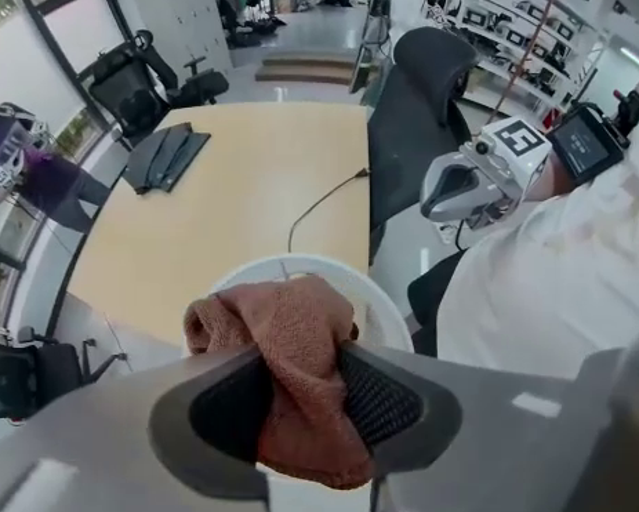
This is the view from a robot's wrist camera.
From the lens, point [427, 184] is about 0.231 m away.
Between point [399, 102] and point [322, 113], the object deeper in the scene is point [322, 113].
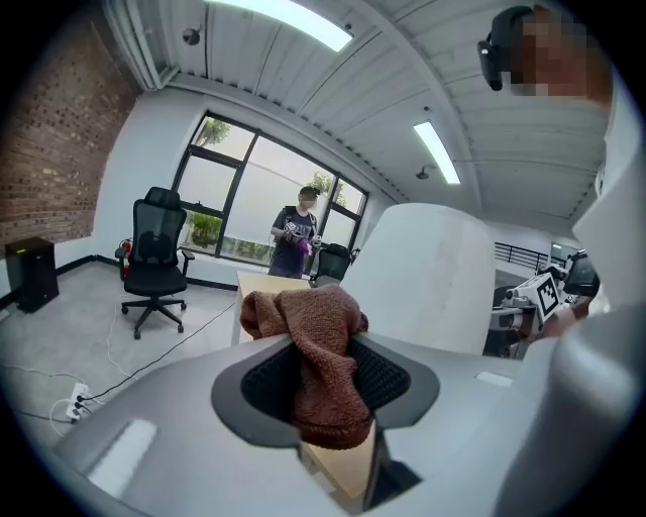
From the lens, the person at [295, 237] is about 1.429 m away.
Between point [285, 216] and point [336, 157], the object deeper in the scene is point [336, 157].
